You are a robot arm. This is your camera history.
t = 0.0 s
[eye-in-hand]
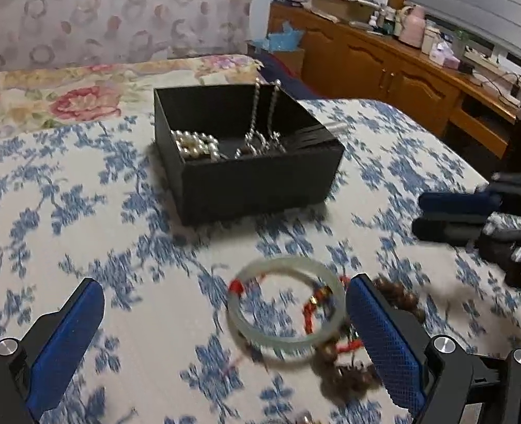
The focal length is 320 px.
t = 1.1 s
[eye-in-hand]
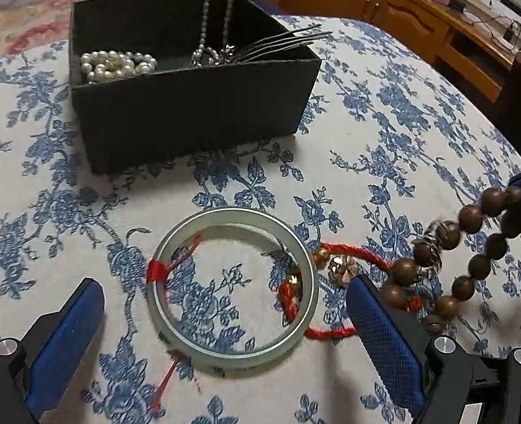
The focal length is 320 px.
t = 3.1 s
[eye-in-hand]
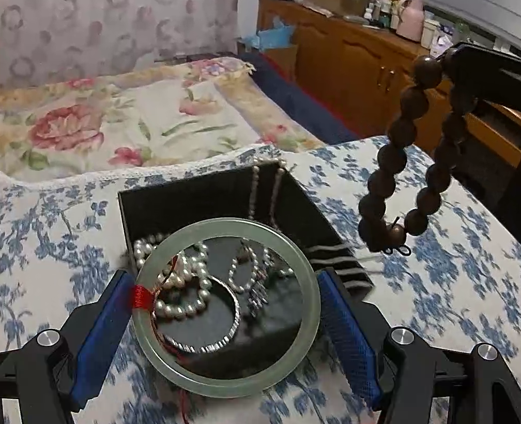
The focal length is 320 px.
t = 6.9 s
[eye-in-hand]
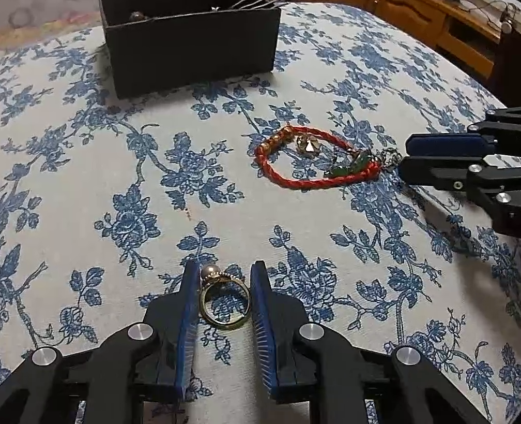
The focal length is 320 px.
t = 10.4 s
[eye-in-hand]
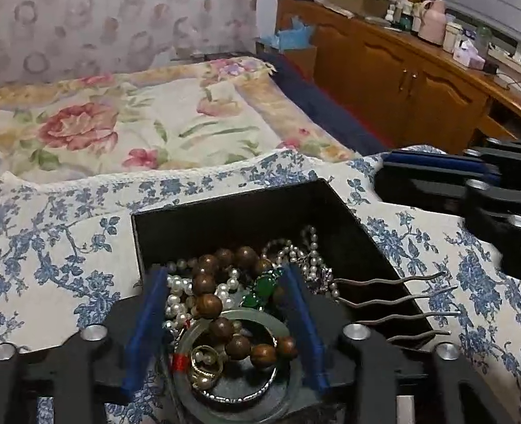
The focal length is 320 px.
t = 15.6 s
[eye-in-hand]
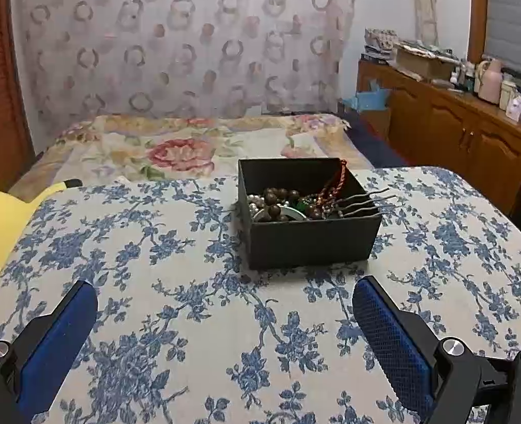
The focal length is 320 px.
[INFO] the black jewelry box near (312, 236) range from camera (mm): 289
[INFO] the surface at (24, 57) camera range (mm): 1509
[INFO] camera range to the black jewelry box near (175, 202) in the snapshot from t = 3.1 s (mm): 229
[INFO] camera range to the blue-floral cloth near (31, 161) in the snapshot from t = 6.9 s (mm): 158
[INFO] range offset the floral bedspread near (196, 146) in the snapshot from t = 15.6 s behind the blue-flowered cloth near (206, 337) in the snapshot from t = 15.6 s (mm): 988
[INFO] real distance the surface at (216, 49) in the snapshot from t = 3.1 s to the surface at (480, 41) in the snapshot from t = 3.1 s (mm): 1674
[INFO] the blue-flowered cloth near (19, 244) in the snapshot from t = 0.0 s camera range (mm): 183
